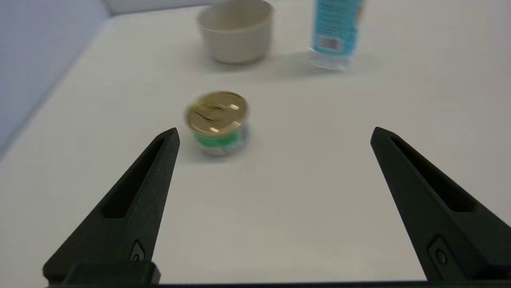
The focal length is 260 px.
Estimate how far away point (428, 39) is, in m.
0.395
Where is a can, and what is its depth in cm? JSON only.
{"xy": [217, 121], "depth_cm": 27.0}
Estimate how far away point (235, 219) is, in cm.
23.7
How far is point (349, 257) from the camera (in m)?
0.207
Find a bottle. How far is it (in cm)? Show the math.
Pixel: (335, 38)
Edge pixels: (313, 31), (357, 36)
Apparent size = √((357 − 313)² + (36 − 31)²) = 44 px
True size ≈ 5.7 cm
Distance = focal length × true size / apparent size = 260 × 5.7 / 44 = 33.7 cm
